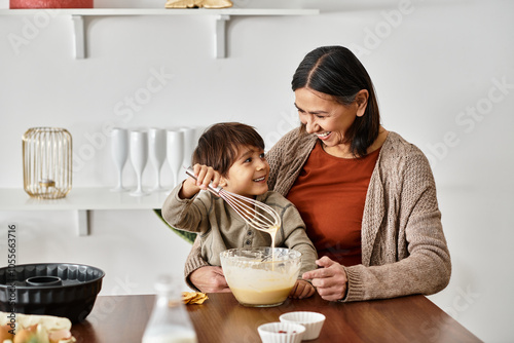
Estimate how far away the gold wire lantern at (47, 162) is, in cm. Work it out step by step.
Edges: (47, 127), (47, 199)
Real size ≈ 32.2 cm
Apparent size = 199 - 127 = 72 px
Focal length ≈ 650 px
Depth = focal length * real size / apparent size = 650 * 32.2 / 72 = 290.7 cm
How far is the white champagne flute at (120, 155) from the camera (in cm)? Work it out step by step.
Edges: (119, 128), (119, 191)
Real size ≈ 27.9 cm
Apparent size = 191 - 128 = 63 px
Depth = focal length * real size / apparent size = 650 * 27.9 / 63 = 287.9 cm
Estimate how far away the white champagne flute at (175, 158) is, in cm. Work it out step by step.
Edges: (175, 130), (175, 186)
Real size ≈ 24.5 cm
Apparent size = 186 - 130 = 56 px
Depth = focal length * real size / apparent size = 650 * 24.5 / 56 = 284.4 cm
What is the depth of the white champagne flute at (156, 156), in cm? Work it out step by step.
Edges: (157, 128), (157, 191)
Real size ≈ 28.0 cm
Apparent size = 191 - 128 = 63 px
Depth = focal length * real size / apparent size = 650 * 28.0 / 63 = 288.9 cm
